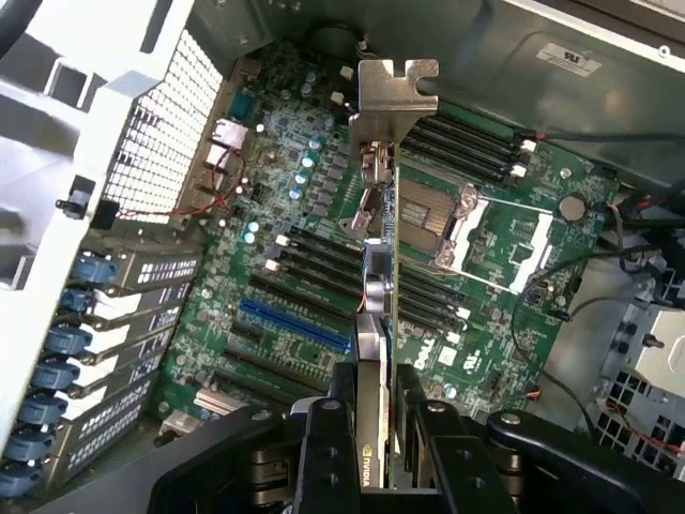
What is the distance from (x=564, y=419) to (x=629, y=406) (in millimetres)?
51

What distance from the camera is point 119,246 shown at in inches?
8.93

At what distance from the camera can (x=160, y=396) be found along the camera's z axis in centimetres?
34.3

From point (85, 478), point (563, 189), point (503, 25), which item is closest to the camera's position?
point (503, 25)

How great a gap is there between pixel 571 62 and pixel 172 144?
233 millimetres

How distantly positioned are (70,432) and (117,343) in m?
0.05

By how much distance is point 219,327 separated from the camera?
0.34 m

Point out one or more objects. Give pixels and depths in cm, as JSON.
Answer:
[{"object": "motherboard", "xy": [288, 215], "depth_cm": 33.4}, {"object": "gpu", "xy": [378, 289], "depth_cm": 15.6}]

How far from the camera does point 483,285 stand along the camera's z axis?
0.33 meters

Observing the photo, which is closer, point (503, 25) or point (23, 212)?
point (503, 25)

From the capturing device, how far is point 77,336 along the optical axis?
218 mm

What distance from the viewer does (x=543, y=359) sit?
1.087ft

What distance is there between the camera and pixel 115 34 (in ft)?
1.16

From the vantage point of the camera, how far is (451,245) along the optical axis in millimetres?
326

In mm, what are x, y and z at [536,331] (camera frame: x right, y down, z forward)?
(154, 55, 331)

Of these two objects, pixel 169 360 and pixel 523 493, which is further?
pixel 169 360

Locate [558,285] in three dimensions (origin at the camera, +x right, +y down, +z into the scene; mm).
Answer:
(170, 18, 328)

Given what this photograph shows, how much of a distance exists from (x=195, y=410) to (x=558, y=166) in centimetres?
34.9
